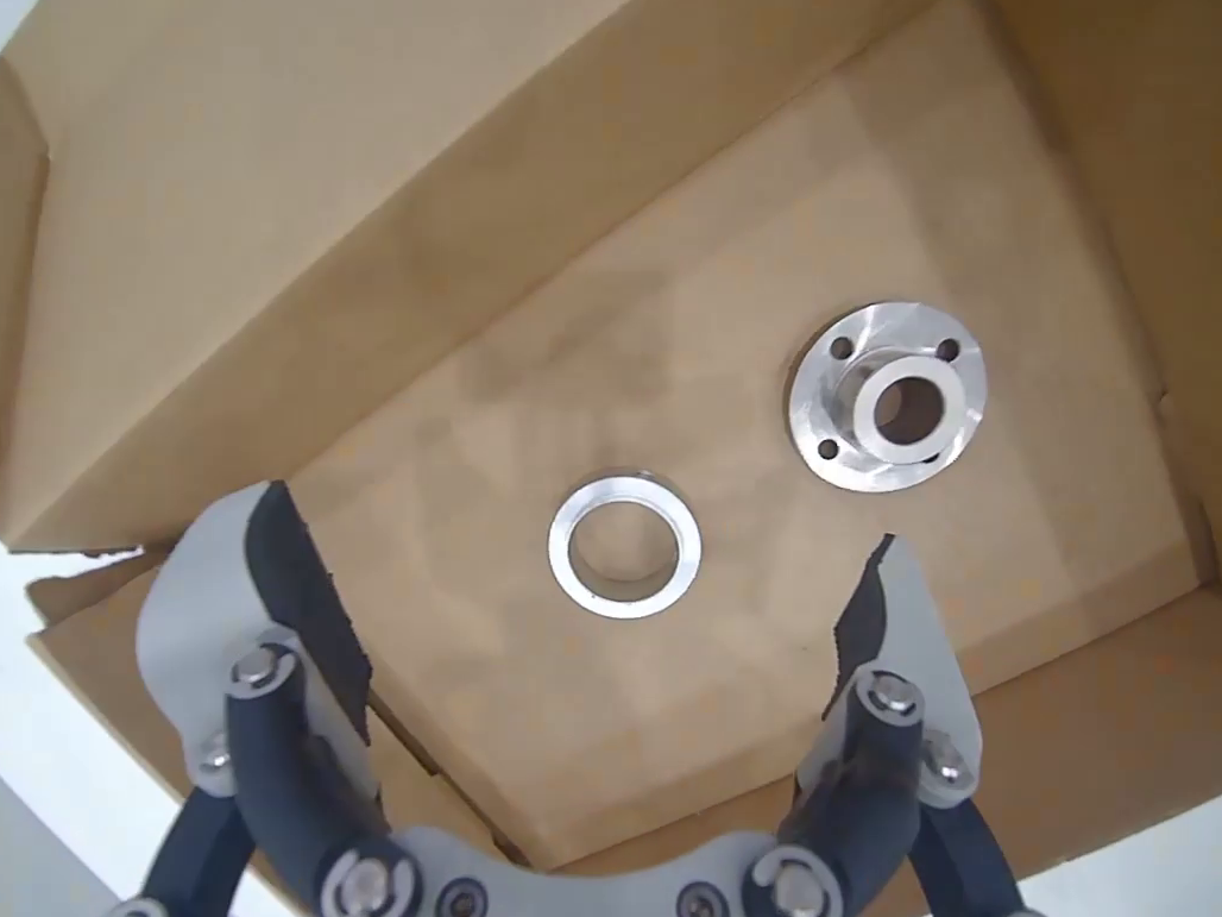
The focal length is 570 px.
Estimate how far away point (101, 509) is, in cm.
15.9
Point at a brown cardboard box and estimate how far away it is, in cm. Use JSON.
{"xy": [420, 208], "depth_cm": 12.0}
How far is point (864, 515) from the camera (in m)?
0.18
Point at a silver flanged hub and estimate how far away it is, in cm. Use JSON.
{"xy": [890, 391], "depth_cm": 16.3}
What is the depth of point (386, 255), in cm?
12.7
